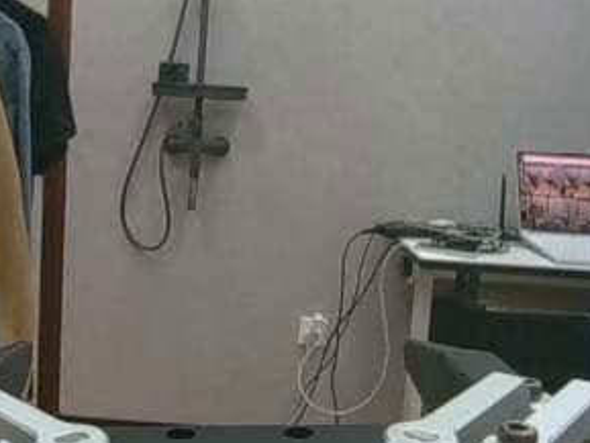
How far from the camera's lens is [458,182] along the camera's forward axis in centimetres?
249.2

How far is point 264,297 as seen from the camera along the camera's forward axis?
8.167 feet

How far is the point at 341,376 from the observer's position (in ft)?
8.368

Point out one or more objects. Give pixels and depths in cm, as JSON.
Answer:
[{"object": "blue shirt", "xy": [15, 70], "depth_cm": 106.8}]

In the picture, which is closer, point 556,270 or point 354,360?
point 556,270

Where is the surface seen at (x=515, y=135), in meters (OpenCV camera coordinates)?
(0.644, -0.257, 2.486)

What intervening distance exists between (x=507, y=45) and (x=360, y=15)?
0.440 metres

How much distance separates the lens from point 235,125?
2395 millimetres

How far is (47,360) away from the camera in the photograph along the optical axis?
5.087 feet

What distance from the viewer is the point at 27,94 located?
1.086 meters

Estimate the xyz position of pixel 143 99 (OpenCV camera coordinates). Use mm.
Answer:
(-450, -365, 2353)

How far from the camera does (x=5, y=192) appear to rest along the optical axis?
0.991 m

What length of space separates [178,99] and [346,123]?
0.503 meters

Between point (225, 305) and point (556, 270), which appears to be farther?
point (225, 305)

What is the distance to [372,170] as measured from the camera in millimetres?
2459

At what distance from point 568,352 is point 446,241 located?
0.403m

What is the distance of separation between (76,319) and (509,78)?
1.486 metres
